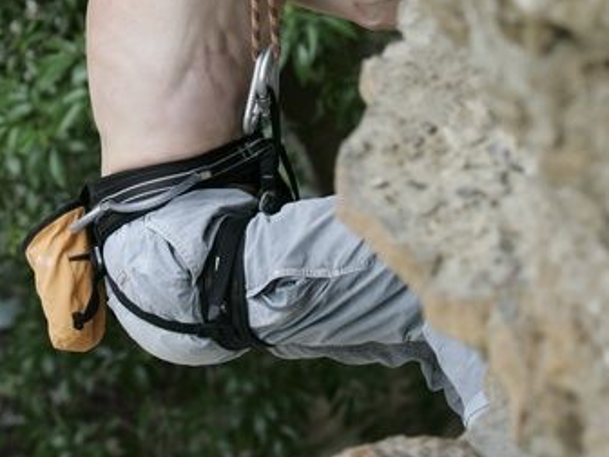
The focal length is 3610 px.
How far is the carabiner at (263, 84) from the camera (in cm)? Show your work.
Opposite edges: (270, 45), (251, 134)
True span ≈ 13.2 cm
Span in pixels = √((270 − 251)² + (134 − 45)²) = 91 px
Depth = focal length × true span ÷ span in pixels = 3610 × 13.2 ÷ 91 = 523.6 cm
